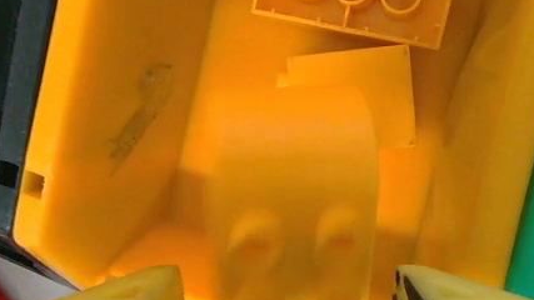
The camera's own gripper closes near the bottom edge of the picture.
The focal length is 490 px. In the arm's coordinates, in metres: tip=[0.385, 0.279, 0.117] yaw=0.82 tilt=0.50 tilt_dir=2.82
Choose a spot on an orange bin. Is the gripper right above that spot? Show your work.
Orange bin: at (135, 33)
Going straight down, the gripper lands at: (307, 257)
Gap right in the image ≈ -0.055 m
Gap up in the image ≈ 0.057 m
Image right, in the arm's axes = (cos(yaw), sin(yaw)) = (cos(0.82), sin(0.82)) = (0.682, 0.731)
Image up, in the arm's axes = (-sin(yaw), cos(yaw)) = (-0.731, 0.682)
Move = gap right × image right + gap up × image up = -0.055 × (0.682, 0.731) + 0.057 × (-0.731, 0.682) = (-0.079, -0.001) m
New position = tip + move = (0.385, 0.279) + (-0.079, -0.001) = (0.306, 0.278) m
Length of the move = √((-0.079)² + (-0.001)²) = 0.079 m
Lined up (within 0.02 m)? 0.079 ≥ 0.02, so no
